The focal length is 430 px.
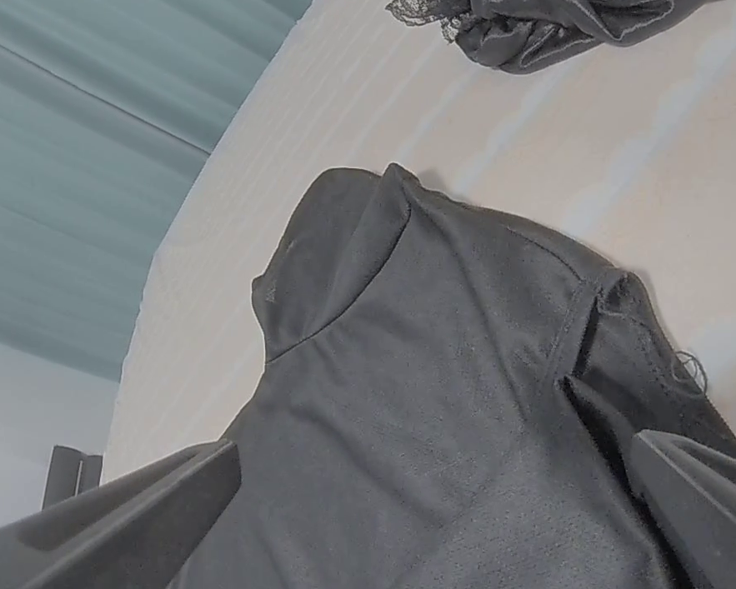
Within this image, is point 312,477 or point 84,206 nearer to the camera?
point 312,477

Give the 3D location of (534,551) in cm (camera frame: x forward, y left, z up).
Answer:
(13.1, -5.3, -8.8)

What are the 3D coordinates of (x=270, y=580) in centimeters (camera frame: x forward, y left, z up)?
(25.5, 6.5, -18.3)

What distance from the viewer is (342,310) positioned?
0.28 m

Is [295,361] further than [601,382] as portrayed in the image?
Yes

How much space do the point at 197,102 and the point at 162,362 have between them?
103.7 centimetres

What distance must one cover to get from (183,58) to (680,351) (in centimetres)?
156.2

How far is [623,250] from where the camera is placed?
0.14 m

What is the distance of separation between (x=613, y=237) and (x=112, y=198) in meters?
1.87

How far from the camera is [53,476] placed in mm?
1926

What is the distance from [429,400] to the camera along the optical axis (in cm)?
19.7

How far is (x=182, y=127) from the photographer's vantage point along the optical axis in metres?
1.44

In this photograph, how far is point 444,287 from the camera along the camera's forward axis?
20.7 centimetres

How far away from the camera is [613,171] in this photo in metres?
0.15

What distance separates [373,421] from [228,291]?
0.37 meters

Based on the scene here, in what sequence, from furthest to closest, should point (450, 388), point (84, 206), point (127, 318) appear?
point (127, 318)
point (84, 206)
point (450, 388)

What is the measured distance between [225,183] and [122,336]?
177.5 cm

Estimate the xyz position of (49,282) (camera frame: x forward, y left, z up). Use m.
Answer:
(1.841, 1.516, 0.015)

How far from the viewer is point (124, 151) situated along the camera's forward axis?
4.794 feet

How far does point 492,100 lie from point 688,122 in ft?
0.41

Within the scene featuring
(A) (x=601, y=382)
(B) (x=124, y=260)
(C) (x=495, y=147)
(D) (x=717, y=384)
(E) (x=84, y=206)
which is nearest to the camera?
(D) (x=717, y=384)

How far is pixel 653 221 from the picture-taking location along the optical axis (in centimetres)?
13.6
